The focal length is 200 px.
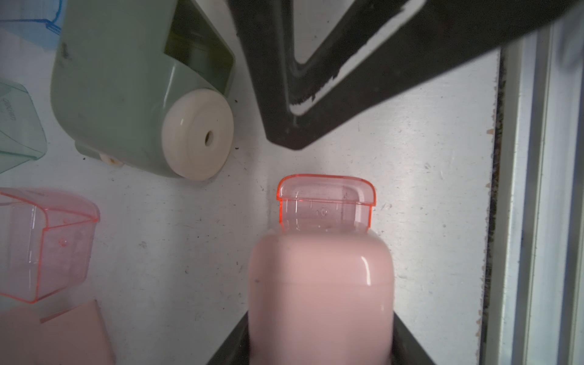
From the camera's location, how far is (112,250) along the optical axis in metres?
0.157

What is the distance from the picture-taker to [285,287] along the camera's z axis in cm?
6.9

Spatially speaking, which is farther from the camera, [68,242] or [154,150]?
[68,242]

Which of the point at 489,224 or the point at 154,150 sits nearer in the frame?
the point at 154,150

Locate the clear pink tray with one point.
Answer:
(325, 202)

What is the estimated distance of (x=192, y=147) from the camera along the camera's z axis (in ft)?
0.364

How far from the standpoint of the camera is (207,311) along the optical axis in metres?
0.153

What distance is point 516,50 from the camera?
13.5 cm

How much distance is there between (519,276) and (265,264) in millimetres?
174

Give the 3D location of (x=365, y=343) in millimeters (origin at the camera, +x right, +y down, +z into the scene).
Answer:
(19, 47, 70)

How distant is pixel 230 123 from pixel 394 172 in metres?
0.115

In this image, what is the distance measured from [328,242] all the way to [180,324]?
6.11 inches

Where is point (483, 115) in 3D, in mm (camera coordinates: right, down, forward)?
(119, -53, 140)

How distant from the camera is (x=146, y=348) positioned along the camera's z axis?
6.19 inches

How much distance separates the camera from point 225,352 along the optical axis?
0.065 meters

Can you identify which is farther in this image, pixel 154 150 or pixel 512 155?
pixel 512 155

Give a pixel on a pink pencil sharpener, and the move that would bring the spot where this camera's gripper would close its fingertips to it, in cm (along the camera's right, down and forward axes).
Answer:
[321,284], offset (0.4, -2.3, -2.6)

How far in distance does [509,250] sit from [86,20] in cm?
26.5

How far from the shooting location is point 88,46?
0.314 ft
